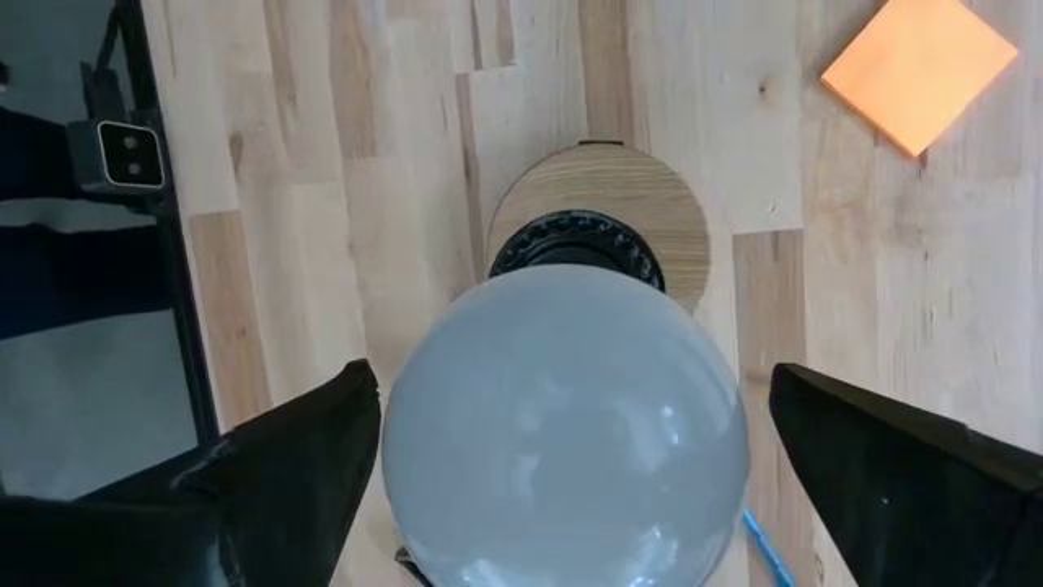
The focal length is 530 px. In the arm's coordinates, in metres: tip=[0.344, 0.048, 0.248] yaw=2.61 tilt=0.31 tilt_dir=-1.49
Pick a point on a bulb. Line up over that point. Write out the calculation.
Bulb: pixel (561, 432)
Going straight down, the gripper lands at: (583, 386)
Gap right in the image ≈ -0.001 m
Gap up in the image ≈ 0.000 m
Image right, in the arm's axes = (cos(yaw), sin(yaw)) = (cos(2.61), sin(2.61)) = (-0.862, 0.507)
Image up, in the arm's axes = (-sin(yaw), cos(yaw)) = (-0.507, -0.862)
Move = gap right · image right + gap up · image up = -0.001 · (-0.862, 0.507) + 0.000 · (-0.507, -0.862) = (0.001, -0.001) m
New position = tip + move = (0.344, 0.048) + (0.001, -0.001) = (0.345, 0.047) m
Distance to move = √(0.001² + (-0.001)²) = 0.001 m
Lined up before the move (within 0.02 m)? 0.001 < 0.02, so yes
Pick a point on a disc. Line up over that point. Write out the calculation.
Disc: pixel (668, 206)
Going straight down, the gripper lands at: (583, 386)
Gap right in the image ≈ 0.031 m
Gap up in the image ≈ 0.050 m
Image right, in the arm's axes = (cos(yaw), sin(yaw)) = (cos(2.61), sin(2.61)) = (-0.862, 0.507)
Image up, in the arm's axes = (-sin(yaw), cos(yaw)) = (-0.507, -0.862)
Move = gap right · image right + gap up · image up = 0.031 · (-0.862, 0.507) + 0.050 · (-0.507, -0.862) = (-0.052, -0.027) m
New position = tip + move = (0.344, 0.048) + (-0.052, -0.027) = (0.292, 0.021) m
Distance to move = √((-0.052)² + (-0.027)²) = 0.059 m
Lined up before the move (within 0.02 m)? 0.059 ≥ 0.02, so no
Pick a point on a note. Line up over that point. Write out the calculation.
Note: pixel (921, 66)
Going straight down, the gripper lands at: (583, 386)
Gap right in the image ≈ 0.176 m
Gap up in the image ≈ 0.133 m
Image right, in the arm's axes = (cos(yaw), sin(yaw)) = (cos(2.61), sin(2.61)) = (-0.862, 0.507)
Image up, in the arm's axes = (-sin(yaw), cos(yaw)) = (-0.507, -0.862)
Move = gap right · image right + gap up · image up = 0.176 · (-0.862, 0.507) + 0.133 · (-0.507, -0.862) = (-0.219, -0.025) m
New position = tip + move = (0.344, 0.048) + (-0.219, -0.025) = (0.125, 0.023) m
Distance to move = √((-0.219)² + (-0.025)²) = 0.220 m
Lined up before the move (within 0.02 m)? 0.220 ≥ 0.02, so no
